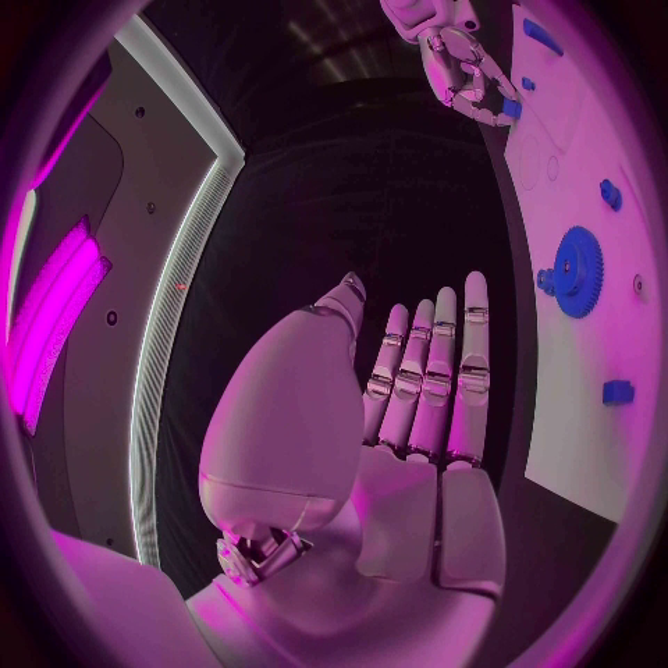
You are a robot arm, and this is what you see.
(1) What is the distance between the camera and the spot at pixel (242, 164)? Report lengths in centimetres. Just the number.
Solution: 126.6
(2) Camera distance of the spot at pixel (224, 379)? Report lengths in centimetres. Just the number.
Solution: 71.0
(3) Work out how far the spot at pixel (400, 210) is from the spot at pixel (173, 344). Report lengths in centimetres. Just the number.
Solution: 136.4
(4) Camera distance of the spot at pixel (258, 180)? Report lengths in centimetres. Just the number.
Solution: 109.7
